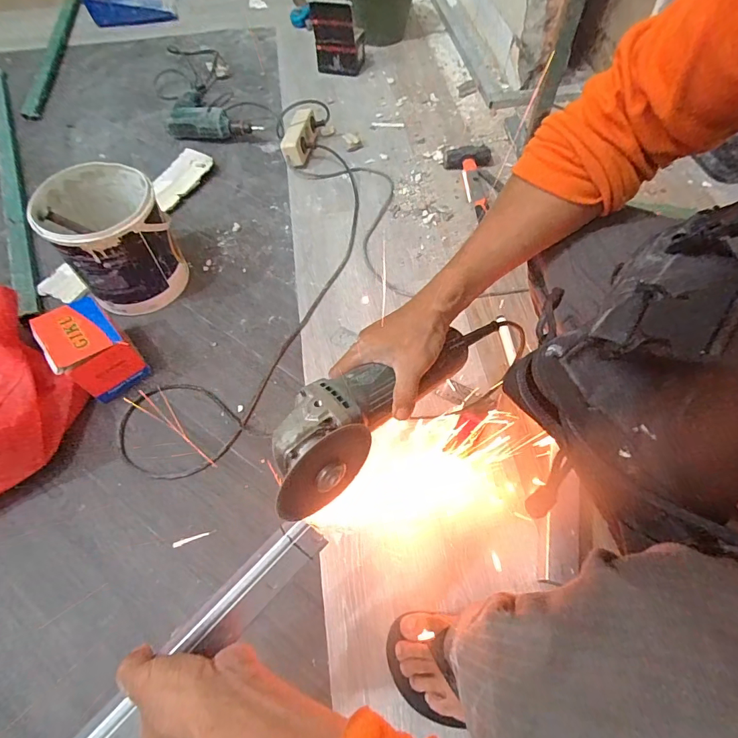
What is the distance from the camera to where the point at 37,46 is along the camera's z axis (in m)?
1.336

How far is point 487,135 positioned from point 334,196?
16.86 inches

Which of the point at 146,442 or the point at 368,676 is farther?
the point at 146,442

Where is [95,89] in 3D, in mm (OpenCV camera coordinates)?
(-754, -771, 1166)

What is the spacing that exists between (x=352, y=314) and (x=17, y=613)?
64.5 cm

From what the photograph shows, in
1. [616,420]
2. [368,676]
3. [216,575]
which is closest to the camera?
[616,420]

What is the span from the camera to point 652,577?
129 mm

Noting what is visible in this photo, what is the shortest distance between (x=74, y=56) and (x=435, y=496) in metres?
1.563

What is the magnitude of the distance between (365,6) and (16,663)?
59.24 inches

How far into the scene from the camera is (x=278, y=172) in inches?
39.44

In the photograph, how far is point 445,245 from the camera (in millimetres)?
861

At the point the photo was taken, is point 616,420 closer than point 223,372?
Yes

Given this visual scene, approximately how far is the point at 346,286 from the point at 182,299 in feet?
1.017

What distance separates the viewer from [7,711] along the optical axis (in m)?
0.499

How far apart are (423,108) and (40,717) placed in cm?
135.8

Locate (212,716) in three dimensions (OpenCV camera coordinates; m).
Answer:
(-0.098, 0.217, 0.264)

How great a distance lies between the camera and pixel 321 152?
99.4 cm

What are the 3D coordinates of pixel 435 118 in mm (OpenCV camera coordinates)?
(170, -643, 1084)

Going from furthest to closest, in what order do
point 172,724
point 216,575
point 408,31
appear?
point 408,31
point 216,575
point 172,724

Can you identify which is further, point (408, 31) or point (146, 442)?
point (408, 31)

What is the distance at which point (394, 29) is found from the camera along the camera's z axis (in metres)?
1.250

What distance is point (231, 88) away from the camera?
113.8 centimetres

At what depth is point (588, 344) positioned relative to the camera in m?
0.204
